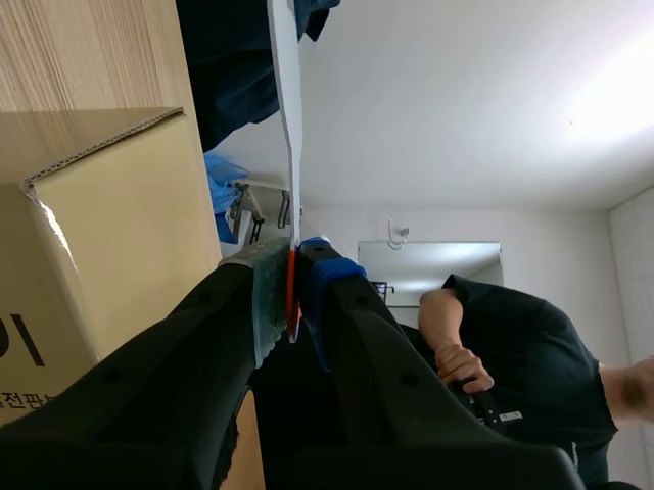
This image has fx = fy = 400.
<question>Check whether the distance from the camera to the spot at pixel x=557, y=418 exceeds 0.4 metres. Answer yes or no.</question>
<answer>Yes</answer>
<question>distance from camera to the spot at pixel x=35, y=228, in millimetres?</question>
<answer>About 98 millimetres</answer>
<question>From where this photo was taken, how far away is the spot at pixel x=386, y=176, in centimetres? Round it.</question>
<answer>About 206 centimetres</answer>
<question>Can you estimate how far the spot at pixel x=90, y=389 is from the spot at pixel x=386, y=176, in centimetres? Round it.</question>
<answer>About 206 centimetres</answer>
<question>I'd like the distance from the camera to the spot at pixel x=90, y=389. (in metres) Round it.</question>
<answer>About 0.06 metres</answer>
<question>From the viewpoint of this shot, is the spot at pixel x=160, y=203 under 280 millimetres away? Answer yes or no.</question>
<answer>Yes</answer>
